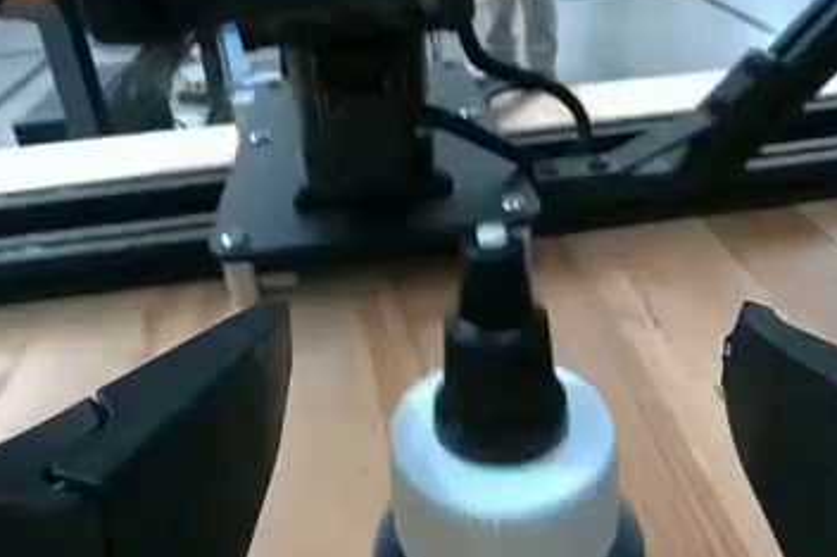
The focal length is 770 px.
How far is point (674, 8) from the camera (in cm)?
328.9
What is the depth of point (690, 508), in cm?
19.4
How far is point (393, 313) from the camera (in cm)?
28.2
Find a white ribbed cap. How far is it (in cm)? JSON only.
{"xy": [505, 524], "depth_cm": 8.1}
